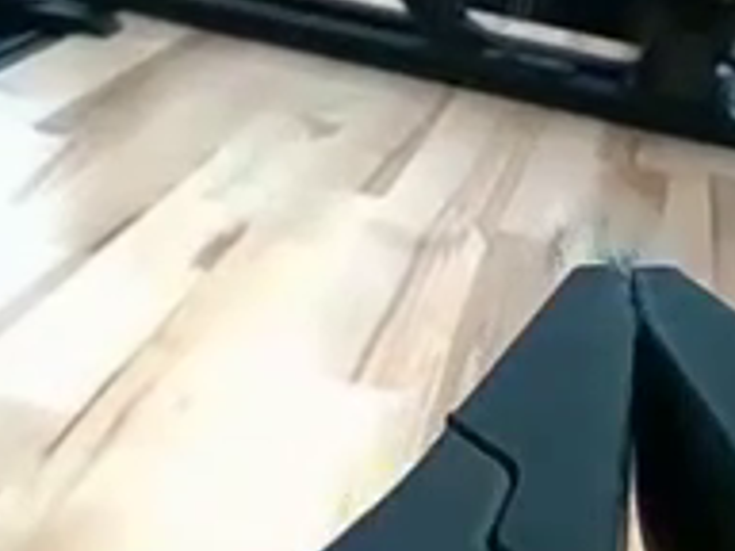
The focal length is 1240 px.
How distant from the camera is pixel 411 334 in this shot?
482 millimetres

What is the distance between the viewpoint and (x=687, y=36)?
2.353 ft

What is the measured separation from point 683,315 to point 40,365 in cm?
36.5

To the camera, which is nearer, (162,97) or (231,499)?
(231,499)

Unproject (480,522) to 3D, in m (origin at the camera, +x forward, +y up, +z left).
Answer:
(0.063, -0.012, -0.006)

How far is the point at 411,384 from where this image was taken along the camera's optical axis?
452 mm

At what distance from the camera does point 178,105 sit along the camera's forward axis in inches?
25.99

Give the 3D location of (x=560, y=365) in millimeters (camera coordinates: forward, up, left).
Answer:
(82, -6, -13)

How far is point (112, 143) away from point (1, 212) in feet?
0.30

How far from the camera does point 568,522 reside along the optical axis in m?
0.06

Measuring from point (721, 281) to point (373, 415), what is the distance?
0.21 meters

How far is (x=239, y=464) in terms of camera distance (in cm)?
39.7

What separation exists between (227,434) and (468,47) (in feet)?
1.35

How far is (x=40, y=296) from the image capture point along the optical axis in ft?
1.53

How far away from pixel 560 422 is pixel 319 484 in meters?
0.33

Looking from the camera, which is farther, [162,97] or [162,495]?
[162,97]

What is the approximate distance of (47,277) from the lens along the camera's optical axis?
0.48m

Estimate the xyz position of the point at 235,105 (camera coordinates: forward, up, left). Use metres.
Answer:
(0.673, 0.093, 0.069)

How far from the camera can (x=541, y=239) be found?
0.58 meters

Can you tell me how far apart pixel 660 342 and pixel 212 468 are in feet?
1.05
